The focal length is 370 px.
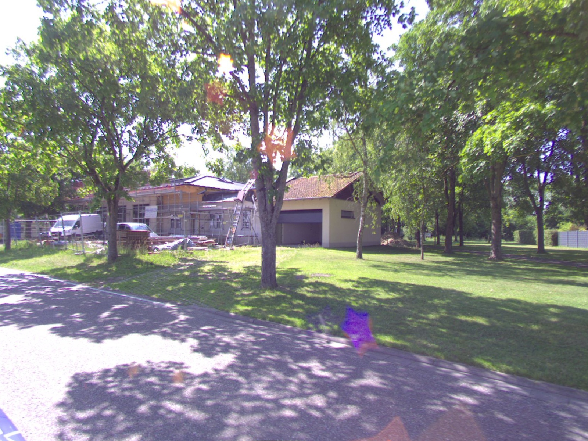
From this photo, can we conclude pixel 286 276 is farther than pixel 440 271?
No

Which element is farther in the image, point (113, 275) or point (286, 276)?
point (113, 275)

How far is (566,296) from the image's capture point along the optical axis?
328 inches

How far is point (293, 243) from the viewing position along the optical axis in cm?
2890

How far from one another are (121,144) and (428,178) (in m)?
13.4

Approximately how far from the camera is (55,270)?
12746mm

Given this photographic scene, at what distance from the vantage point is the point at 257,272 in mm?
11880

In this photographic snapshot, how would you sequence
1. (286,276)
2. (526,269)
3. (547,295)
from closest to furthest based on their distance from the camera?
(547,295) < (286,276) < (526,269)

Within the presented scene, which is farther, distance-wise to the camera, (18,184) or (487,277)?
(18,184)

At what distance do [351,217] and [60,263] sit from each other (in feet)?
59.6

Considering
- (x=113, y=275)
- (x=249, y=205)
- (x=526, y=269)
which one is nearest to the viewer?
(x=113, y=275)

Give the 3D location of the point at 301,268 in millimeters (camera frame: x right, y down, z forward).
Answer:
(240, 1581, 12362)

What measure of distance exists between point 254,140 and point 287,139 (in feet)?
4.71

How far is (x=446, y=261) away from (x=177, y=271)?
1135 cm

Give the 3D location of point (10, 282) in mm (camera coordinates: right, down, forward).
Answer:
(-8007, 1689, 9911)

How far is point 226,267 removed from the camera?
42.8 ft

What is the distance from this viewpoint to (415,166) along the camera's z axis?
1615 centimetres

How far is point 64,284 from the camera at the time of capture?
9.83m

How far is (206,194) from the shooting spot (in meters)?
31.4

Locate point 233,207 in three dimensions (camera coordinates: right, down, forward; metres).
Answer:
(-4.55, -0.95, 27.16)

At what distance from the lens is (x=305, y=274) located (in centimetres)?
1094

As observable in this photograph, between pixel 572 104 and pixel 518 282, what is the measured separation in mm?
5962

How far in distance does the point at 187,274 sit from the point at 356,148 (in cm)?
959
